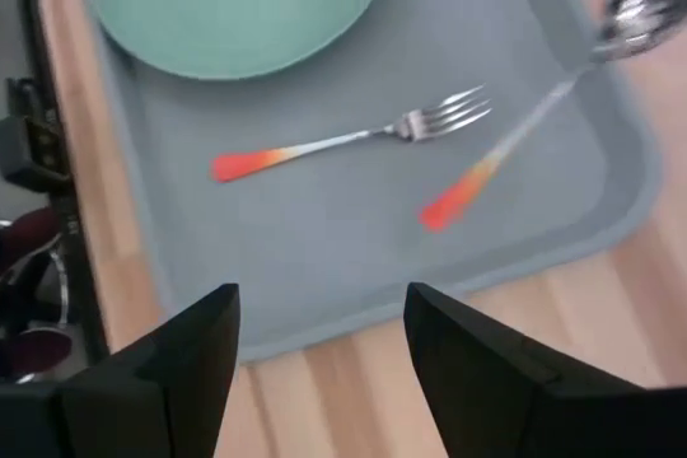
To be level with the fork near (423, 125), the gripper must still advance 22.2 centimetres.
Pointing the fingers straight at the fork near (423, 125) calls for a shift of 9.2 centimetres to the right and 2.3 centimetres up.
